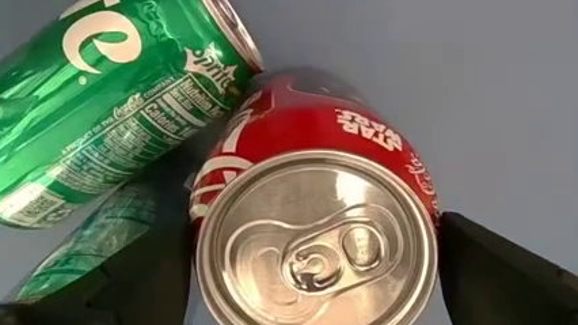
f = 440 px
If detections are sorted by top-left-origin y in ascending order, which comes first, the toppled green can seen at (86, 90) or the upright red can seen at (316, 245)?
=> the toppled green can
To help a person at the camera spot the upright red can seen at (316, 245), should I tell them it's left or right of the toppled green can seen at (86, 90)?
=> right
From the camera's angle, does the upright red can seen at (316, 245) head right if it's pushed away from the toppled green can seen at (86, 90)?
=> yes
